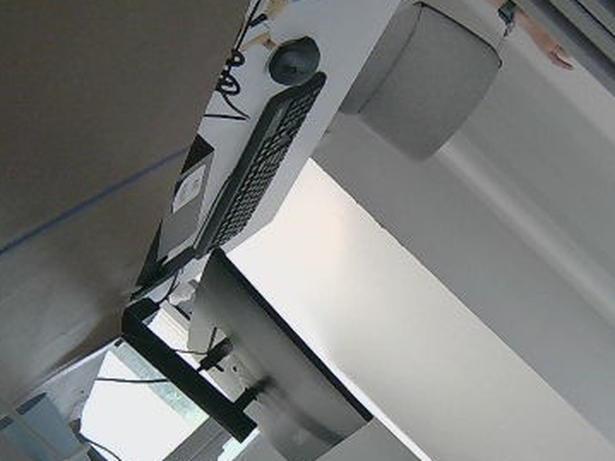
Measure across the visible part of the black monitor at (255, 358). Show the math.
Real size ~ 31.3 cm
Edge pixels: (196, 293), (335, 445)
Size in the image = sqrt((335 - 196)**2 + (445 - 293)**2) = 206 px
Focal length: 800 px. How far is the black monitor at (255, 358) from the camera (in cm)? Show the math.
Depth = focal length * real size / size in the image = 800 * 31.3 / 206 = 121.6 cm
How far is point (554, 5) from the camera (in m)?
0.530
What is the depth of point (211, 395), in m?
1.267
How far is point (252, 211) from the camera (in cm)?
159.9
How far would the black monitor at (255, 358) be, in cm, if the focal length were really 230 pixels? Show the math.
Depth = focal length * real size / size in the image = 230 * 31.3 / 206 = 34.9 cm
